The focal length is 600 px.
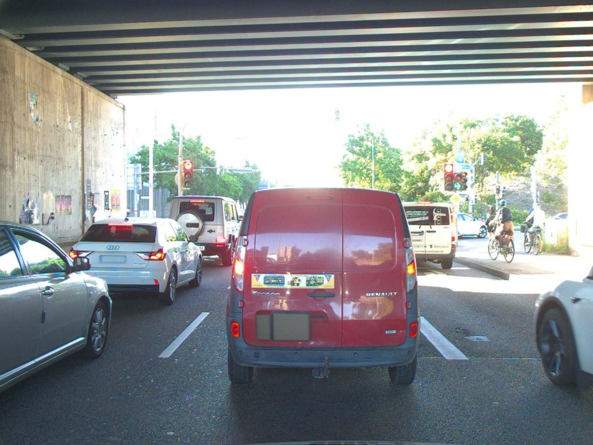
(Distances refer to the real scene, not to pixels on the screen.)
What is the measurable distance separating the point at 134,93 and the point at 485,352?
52.5ft

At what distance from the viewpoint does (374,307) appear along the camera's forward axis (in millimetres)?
5059

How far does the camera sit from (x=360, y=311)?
5047 millimetres

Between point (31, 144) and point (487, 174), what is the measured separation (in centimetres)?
6227

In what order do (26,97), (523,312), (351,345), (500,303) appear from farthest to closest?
1. (26,97)
2. (500,303)
3. (523,312)
4. (351,345)

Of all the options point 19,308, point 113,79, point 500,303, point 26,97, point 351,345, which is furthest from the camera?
point 113,79

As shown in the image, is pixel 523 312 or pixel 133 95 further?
pixel 133 95

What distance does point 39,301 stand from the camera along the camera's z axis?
497 cm

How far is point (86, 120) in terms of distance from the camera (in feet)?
55.7

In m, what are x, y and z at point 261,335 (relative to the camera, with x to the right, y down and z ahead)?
(-0.29, 0.91, 5.10)

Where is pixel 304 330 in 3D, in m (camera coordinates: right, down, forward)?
(0.06, 0.87, 5.01)

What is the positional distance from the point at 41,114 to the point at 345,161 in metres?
61.4

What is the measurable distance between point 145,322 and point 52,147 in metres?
7.66

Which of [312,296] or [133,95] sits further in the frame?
[133,95]

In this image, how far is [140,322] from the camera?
8594 millimetres

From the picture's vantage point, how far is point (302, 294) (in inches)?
198

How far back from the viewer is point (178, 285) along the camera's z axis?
1086 cm

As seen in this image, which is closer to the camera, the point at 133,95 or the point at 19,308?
the point at 19,308

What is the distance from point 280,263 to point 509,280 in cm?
1063

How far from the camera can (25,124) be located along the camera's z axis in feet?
43.6

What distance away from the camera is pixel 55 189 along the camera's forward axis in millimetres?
14798

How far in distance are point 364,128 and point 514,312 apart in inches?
2619

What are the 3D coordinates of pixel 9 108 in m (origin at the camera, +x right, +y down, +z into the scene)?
(-5.94, -2.25, 12.67)
